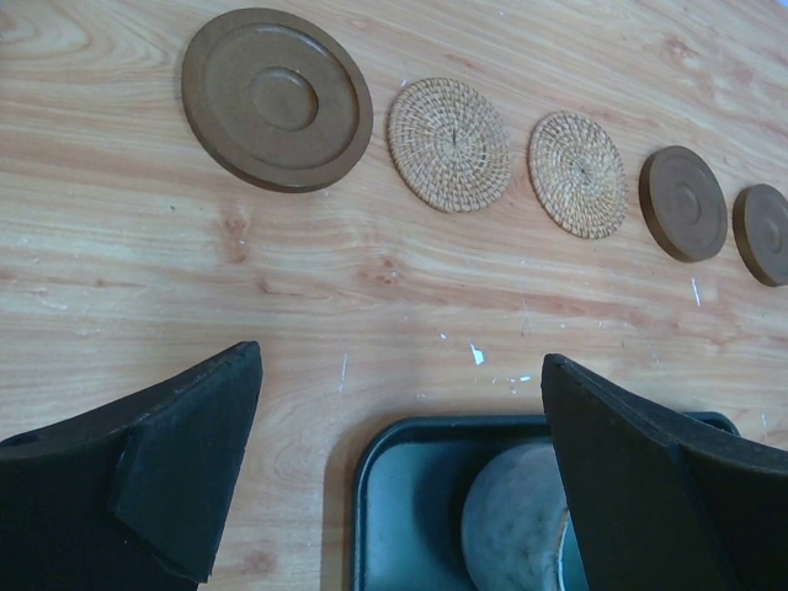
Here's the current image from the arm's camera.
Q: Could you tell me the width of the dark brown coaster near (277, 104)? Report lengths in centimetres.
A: around 10.8 cm
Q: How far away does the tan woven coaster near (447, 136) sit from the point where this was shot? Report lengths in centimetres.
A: around 33.0 cm
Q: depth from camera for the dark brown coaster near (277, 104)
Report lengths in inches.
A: around 10.9 in
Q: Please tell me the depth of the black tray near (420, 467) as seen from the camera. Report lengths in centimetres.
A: around 28.3 cm
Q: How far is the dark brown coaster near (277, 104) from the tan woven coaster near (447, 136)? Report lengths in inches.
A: around 4.6 in
